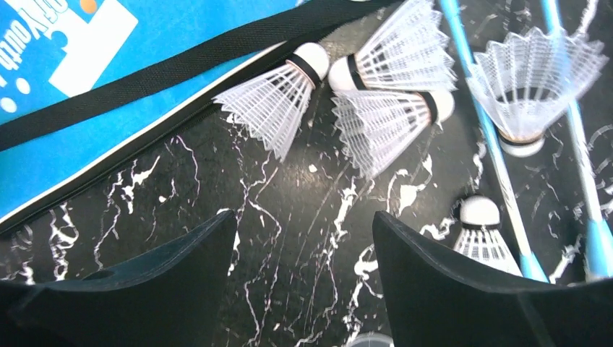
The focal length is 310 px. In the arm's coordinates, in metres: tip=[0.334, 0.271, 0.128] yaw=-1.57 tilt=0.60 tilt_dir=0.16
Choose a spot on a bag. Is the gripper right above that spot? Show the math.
Bag: at (158, 54)
Where the gripper would land: (319, 165)
Offset right in the image ≈ -0.118 m
Offset up in the image ≈ 0.084 m
Image right, in the arm's axes = (cos(yaw), sin(yaw)) = (cos(-1.57), sin(-1.57)) = (0.001, -1.000)
Image up, in the arm's axes = (-sin(yaw), cos(yaw)) = (1.000, 0.001)
Move = offset right × image right + offset up × image up = -0.118 × (0.001, -1.000) + 0.084 × (1.000, 0.001) = (0.084, 0.118) m
Target = tip + move = (0.334, 0.271) + (0.084, 0.118) = (0.418, 0.389) m
Distance to move = √(0.084² + 0.118²) = 0.145 m
Lined up (within 0.02 m)? 0.145 ≥ 0.02, so no
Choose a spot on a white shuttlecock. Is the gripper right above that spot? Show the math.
White shuttlecock: at (267, 101)
Where the gripper would land: (319, 165)
Offset right in the image ≈ -0.031 m
Offset up in the image ≈ 0.052 m
Image right, in the arm's axes = (cos(yaw), sin(yaw)) = (cos(-1.57), sin(-1.57)) = (0.001, -1.000)
Image up, in the arm's axes = (-sin(yaw), cos(yaw)) = (1.000, 0.001)
Move = offset right × image right + offset up × image up = -0.031 × (0.001, -1.000) + 0.052 × (1.000, 0.001) = (0.052, 0.031) m
Target = tip + move = (0.334, 0.271) + (0.052, 0.031) = (0.386, 0.302) m
Distance to move = √(0.052² + 0.031²) = 0.061 m
Lined up (within 0.02 m)? 0.061 ≥ 0.02, so no
